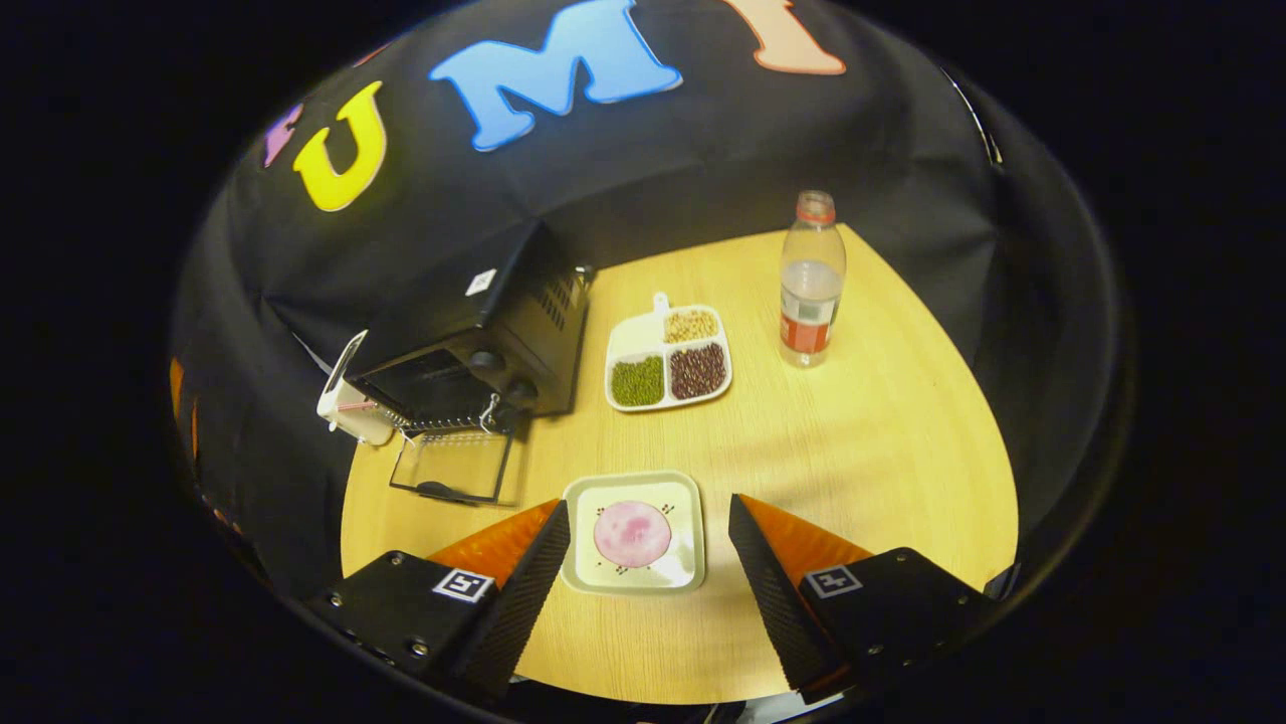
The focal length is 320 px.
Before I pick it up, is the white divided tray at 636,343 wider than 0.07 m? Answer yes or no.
Yes
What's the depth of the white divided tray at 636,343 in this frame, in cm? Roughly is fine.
44 cm
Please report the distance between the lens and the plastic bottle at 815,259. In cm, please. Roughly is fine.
22 cm
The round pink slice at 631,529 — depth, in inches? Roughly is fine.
12 in
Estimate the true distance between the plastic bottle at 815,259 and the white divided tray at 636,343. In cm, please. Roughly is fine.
27 cm
